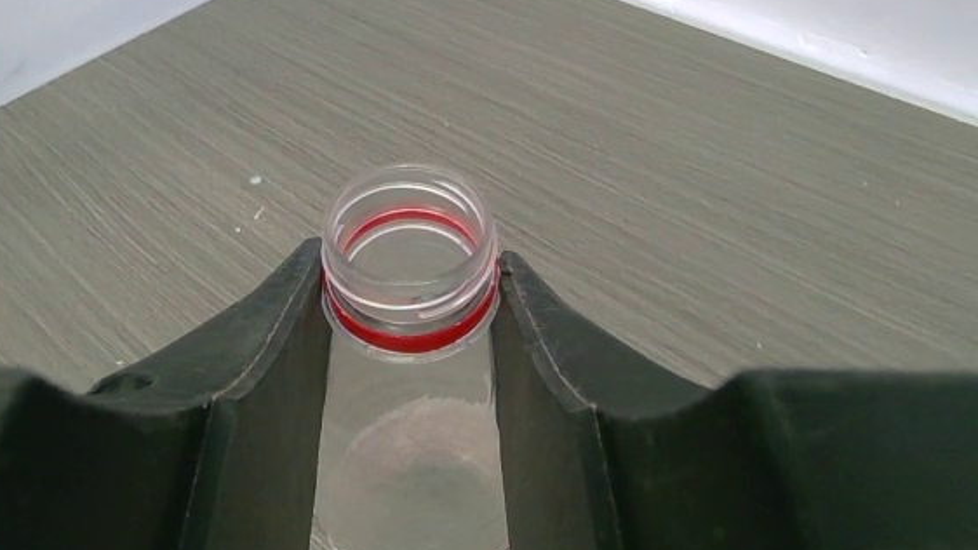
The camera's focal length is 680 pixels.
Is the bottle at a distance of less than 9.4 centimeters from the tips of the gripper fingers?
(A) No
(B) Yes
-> B
